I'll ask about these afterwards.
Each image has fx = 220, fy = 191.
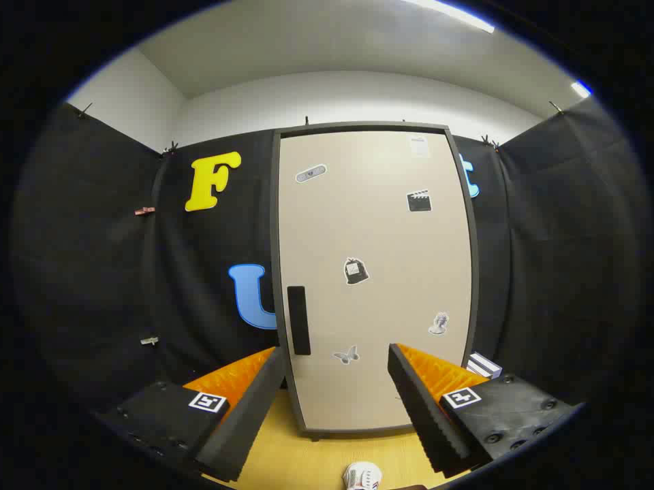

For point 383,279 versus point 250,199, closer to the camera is point 383,279.
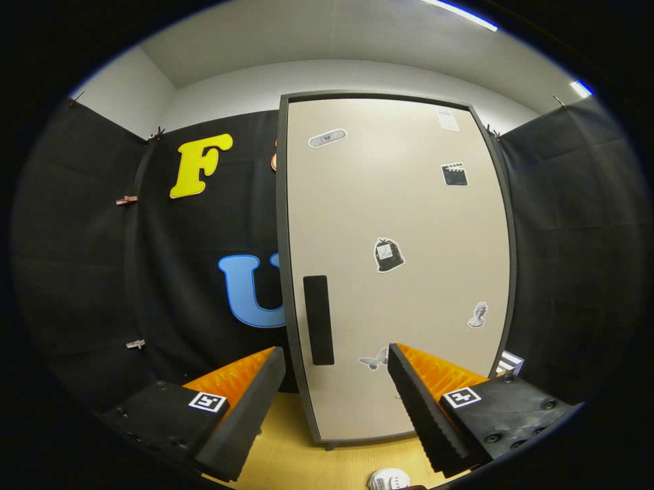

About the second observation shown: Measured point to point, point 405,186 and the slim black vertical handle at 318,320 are 24.6 centimetres apart.
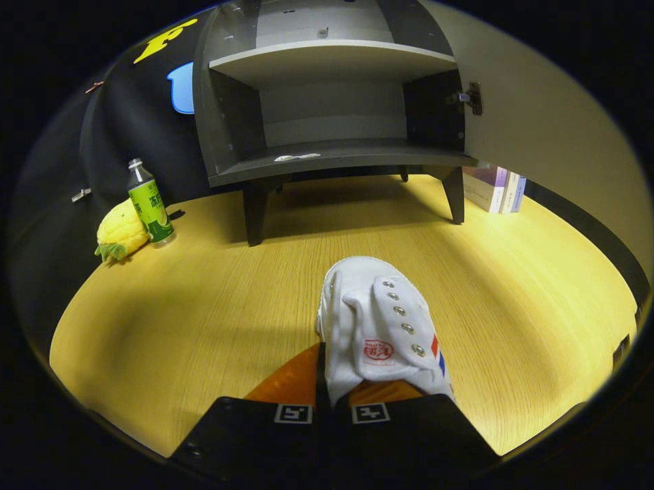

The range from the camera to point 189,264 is 28.5 centimetres.
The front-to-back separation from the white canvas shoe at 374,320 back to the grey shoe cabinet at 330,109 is 29.4 centimetres.
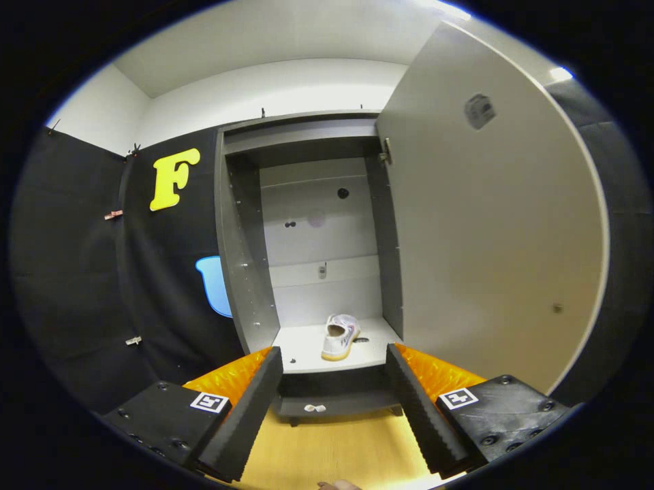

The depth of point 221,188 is 39.7 centimetres.
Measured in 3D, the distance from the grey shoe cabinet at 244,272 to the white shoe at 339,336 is 28.1 centimetres.
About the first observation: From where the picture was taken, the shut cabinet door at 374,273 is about 37.0 centimetres away.
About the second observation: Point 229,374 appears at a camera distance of 9.2 centimetres.
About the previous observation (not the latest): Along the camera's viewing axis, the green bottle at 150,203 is 30.1 centimetres out.
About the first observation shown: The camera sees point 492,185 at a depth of 85.2 centimetres.
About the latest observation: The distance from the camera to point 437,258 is 29.4 centimetres.
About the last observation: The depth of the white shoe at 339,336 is 49.1 centimetres.
